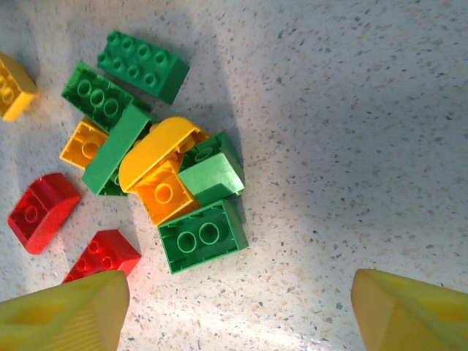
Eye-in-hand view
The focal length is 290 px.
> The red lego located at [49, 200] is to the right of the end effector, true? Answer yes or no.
No.
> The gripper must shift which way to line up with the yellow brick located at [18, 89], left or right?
Left.
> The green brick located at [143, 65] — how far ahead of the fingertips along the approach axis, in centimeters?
14.8 centimeters.
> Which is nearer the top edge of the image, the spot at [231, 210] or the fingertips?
The spot at [231, 210].
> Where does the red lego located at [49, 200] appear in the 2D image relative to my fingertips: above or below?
Above.
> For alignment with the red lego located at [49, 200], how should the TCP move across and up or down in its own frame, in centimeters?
Left by 14.3 centimeters; down by 3.9 centimeters.
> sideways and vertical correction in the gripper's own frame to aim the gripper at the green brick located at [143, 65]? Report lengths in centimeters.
Left by 6.7 centimeters; up by 5.5 centimeters.
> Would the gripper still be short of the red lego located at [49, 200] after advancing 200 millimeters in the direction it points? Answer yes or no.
No.
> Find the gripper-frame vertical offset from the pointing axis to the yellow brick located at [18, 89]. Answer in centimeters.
Up by 3.3 centimeters.
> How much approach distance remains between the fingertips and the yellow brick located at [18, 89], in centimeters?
18.1 centimeters.
